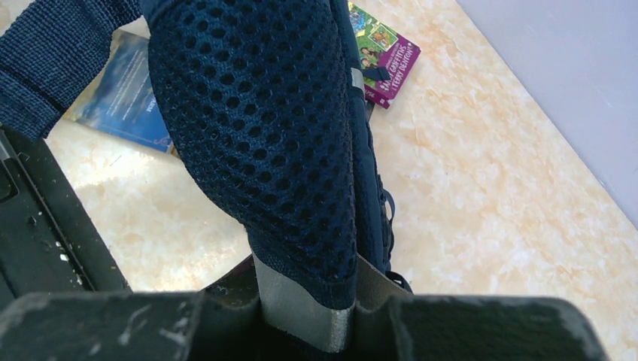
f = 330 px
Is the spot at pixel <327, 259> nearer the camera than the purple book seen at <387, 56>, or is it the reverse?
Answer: the spot at pixel <327, 259>
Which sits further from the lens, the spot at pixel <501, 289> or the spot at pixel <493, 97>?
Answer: the spot at pixel <493, 97>
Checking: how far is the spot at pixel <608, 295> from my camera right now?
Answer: approx. 515 mm
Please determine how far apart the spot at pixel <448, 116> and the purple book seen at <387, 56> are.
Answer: approx. 144 mm
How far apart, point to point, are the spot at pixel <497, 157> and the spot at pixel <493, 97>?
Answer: approx. 113 mm
